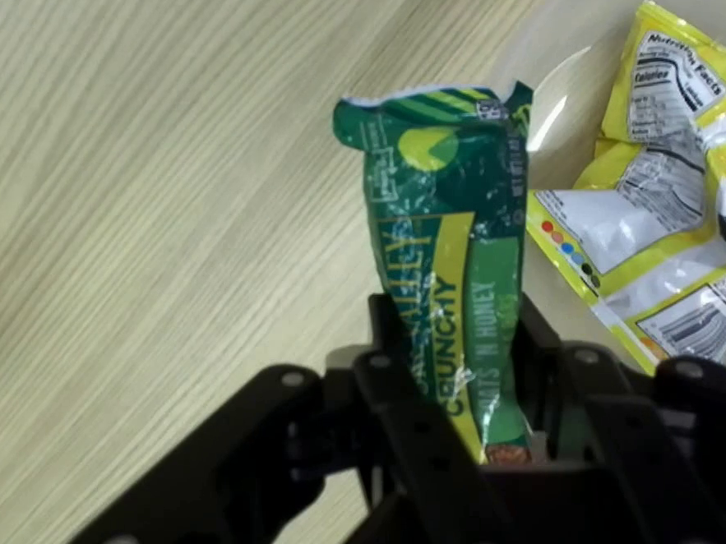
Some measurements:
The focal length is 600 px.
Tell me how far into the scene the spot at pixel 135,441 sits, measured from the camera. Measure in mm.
361 mm.
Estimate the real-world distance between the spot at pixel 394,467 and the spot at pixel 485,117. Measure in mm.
85 mm.
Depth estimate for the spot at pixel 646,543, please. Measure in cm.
7.4 cm.
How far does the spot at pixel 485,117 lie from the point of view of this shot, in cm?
14.0 cm.
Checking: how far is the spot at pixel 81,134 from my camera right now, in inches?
11.6 in.
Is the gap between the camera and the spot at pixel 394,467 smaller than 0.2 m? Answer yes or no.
Yes.
